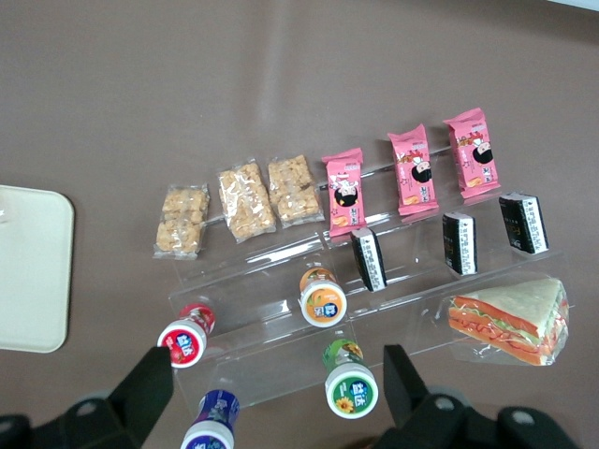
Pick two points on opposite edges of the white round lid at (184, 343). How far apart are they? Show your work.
True size ≈ 5.5 cm
Edge pixels: (170, 323), (197, 361)
Apparent size = √((197 − 170)² + (361 − 323)²) = 47 px
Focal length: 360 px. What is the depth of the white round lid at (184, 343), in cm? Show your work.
Depth = focal length × true size ÷ apparent size = 360 × 5.5 ÷ 47 = 42.1 cm
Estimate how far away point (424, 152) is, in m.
0.515
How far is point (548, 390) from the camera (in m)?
0.641
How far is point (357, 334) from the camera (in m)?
0.612
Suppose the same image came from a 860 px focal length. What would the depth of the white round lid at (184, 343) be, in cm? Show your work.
Depth = focal length × true size ÷ apparent size = 860 × 5.5 ÷ 47 = 100.6 cm
